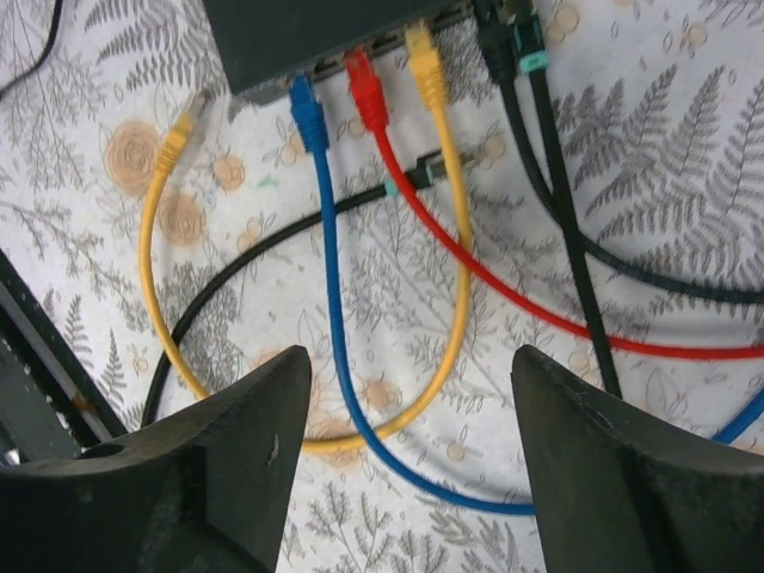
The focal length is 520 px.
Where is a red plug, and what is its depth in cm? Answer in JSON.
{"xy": [364, 82], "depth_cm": 22.3}
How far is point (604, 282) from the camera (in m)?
0.231
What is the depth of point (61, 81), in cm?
28.3
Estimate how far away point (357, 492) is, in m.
0.279
